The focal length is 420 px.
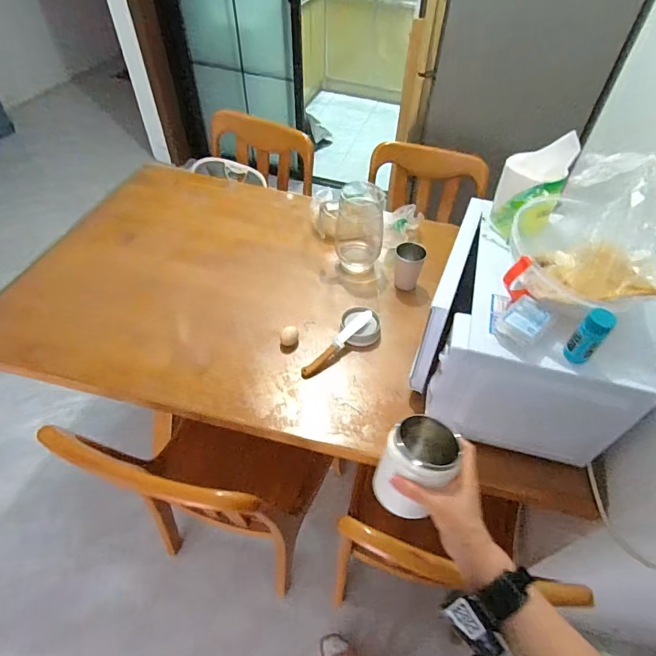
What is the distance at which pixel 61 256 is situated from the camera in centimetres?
108.7

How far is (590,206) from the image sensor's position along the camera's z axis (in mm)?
664

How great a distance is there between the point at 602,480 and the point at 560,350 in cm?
32.0

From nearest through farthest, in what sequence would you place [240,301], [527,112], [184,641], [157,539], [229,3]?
[240,301] < [184,641] < [157,539] < [527,112] < [229,3]

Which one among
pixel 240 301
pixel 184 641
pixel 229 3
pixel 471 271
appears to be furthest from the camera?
pixel 229 3

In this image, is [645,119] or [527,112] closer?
[645,119]

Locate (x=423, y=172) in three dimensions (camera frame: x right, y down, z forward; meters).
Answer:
(0.345, -0.540, 1.531)

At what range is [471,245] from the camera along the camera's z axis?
807 mm

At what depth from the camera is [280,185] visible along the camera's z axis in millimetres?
1602

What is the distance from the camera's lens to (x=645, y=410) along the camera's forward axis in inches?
23.74

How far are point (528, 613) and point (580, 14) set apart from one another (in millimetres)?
1705

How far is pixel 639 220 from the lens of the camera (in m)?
0.595

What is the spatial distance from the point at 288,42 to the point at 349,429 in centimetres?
231.8

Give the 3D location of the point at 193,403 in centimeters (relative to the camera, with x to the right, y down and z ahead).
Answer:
(-26.9, 16.0, 86.0)

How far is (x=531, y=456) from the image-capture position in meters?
0.764

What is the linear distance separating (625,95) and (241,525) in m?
1.660

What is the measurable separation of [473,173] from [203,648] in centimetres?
172.5

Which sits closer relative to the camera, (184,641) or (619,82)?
(184,641)

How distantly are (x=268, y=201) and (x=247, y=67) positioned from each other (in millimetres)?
1634

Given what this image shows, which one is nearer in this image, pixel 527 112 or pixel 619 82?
pixel 619 82

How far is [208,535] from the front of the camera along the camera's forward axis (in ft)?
4.299

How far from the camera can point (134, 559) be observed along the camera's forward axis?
4.346ft

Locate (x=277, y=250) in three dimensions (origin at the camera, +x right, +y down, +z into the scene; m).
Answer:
(-0.133, -0.200, 1.181)
